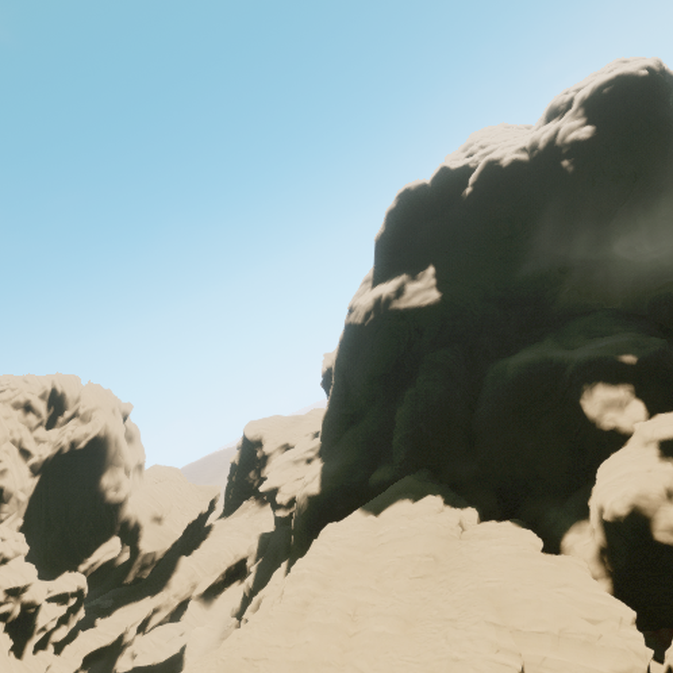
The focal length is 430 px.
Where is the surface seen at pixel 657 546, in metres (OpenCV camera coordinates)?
(16.23, 10.69, 22.42)

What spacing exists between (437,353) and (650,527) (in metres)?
24.2

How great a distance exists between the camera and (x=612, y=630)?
19.5 metres

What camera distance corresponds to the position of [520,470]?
1367 inches

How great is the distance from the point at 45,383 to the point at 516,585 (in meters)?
65.7

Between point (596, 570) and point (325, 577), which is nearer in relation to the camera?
point (596, 570)

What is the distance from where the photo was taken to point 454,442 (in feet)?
131

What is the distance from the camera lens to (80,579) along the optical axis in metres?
57.5

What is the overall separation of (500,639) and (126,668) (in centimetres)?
5963

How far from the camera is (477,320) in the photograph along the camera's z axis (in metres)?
44.6

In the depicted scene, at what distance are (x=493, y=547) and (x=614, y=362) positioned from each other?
16.5 metres

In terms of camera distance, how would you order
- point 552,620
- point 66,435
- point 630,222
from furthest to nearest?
point 66,435
point 630,222
point 552,620

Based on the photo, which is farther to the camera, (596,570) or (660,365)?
(660,365)

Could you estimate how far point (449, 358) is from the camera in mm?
43760

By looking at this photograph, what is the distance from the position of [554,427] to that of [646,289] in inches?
624

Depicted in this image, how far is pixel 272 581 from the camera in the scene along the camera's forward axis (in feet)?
150

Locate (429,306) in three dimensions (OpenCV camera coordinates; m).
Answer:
(9.53, -3.08, 45.47)

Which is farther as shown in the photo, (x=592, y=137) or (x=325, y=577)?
(x=592, y=137)

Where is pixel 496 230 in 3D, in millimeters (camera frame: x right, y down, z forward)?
(17739, -11721, 49437)

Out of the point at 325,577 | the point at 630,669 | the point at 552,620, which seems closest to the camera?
the point at 630,669

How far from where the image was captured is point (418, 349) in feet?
154

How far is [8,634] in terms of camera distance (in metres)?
43.2

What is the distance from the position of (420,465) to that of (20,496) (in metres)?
50.7
